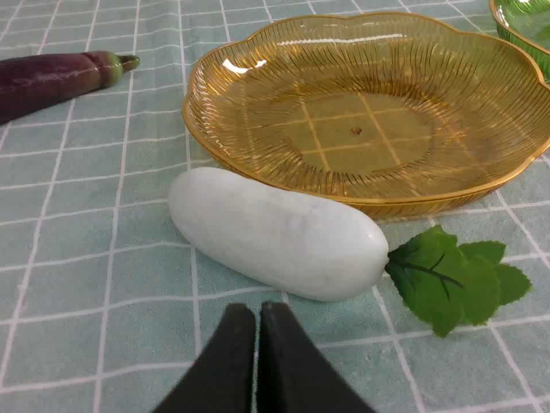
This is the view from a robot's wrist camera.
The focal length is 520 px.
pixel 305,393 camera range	3.1 in
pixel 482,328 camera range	10.2 in
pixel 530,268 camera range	11.3 in
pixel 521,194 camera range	13.0 in
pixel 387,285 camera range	11.0 in
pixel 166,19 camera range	22.0 in
